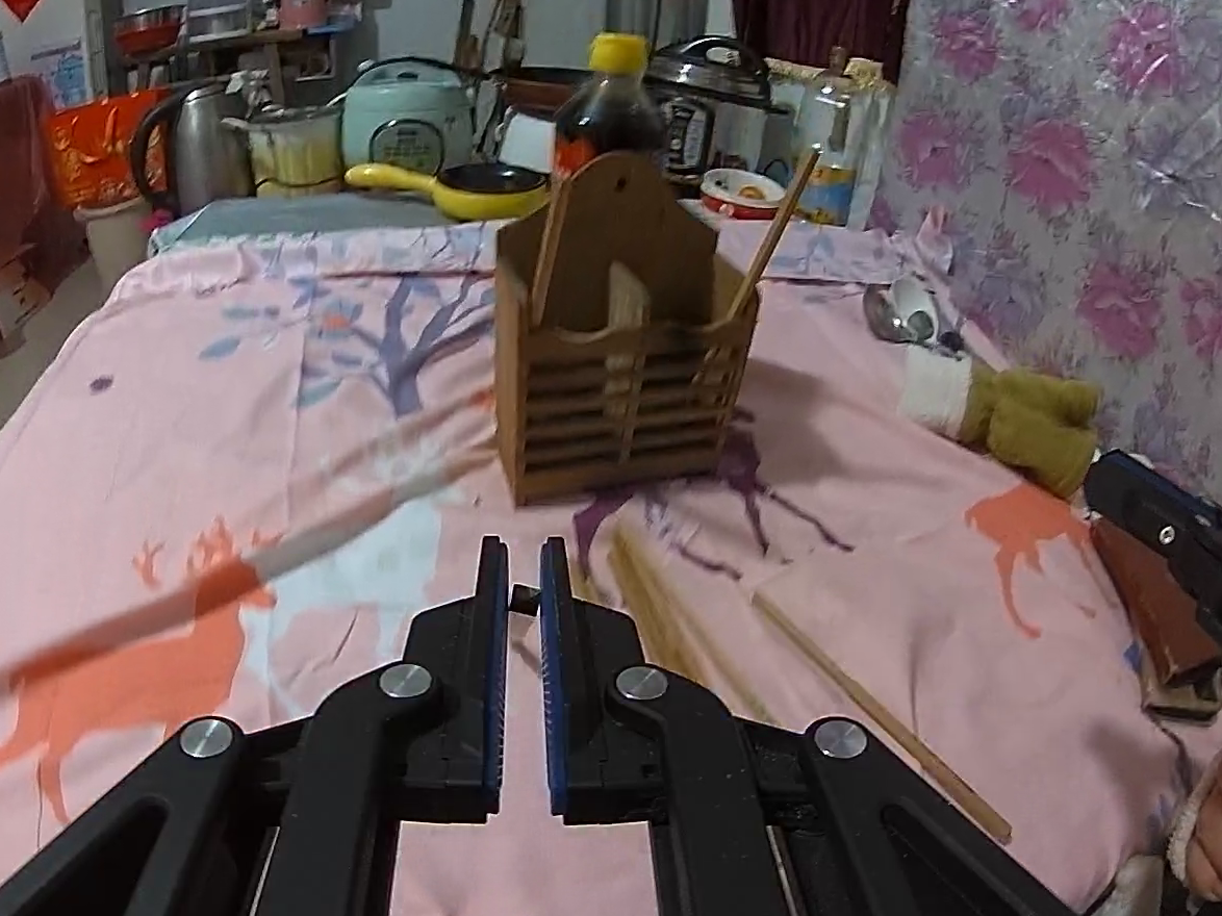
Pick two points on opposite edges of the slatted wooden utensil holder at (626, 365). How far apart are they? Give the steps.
True size ≈ 20.4 cm
Edge pixels: (636, 152), (636, 484)
Size in the image = 484 − 152 = 332 px
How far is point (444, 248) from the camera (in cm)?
68.8
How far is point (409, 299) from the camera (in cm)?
60.3
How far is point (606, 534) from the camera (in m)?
0.367
